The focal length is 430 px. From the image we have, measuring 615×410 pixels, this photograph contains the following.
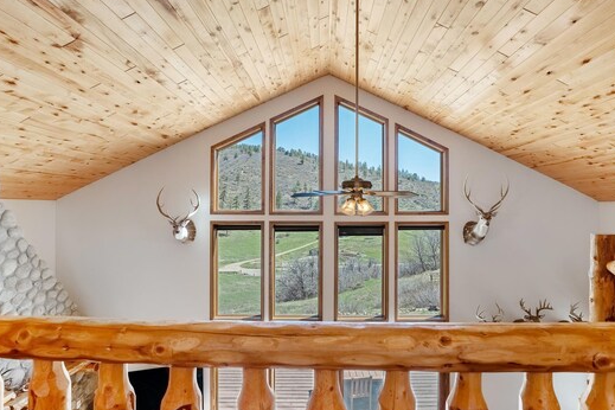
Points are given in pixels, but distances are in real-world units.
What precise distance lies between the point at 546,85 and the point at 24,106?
3869 millimetres

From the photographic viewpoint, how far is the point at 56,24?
7.93ft

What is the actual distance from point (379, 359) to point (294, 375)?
5.42 metres

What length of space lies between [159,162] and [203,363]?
217 inches

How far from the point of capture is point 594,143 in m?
3.93

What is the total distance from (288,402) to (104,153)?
13.0 feet

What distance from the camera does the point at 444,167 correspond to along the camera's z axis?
5.89 metres

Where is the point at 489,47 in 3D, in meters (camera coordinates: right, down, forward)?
(1.29, -1.11, 2.96)

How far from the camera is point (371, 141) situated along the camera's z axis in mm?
5984

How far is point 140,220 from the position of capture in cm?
606

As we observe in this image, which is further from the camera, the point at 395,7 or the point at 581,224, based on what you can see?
the point at 581,224

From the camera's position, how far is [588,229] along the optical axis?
5714 millimetres

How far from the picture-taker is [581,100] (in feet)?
10.4

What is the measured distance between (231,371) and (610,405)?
581 centimetres

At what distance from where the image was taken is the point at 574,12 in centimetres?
222

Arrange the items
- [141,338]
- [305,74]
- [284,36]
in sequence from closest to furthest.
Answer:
[141,338]
[284,36]
[305,74]

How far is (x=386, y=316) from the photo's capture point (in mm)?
5866

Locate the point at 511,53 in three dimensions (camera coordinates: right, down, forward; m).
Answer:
(1.42, -1.05, 2.91)

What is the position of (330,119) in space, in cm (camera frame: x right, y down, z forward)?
(32, -119, 593)

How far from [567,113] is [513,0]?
1.57 m

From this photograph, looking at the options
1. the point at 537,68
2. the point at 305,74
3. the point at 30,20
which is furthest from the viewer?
the point at 305,74

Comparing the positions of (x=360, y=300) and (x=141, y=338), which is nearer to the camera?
(x=141, y=338)

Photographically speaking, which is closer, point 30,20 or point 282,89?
point 30,20
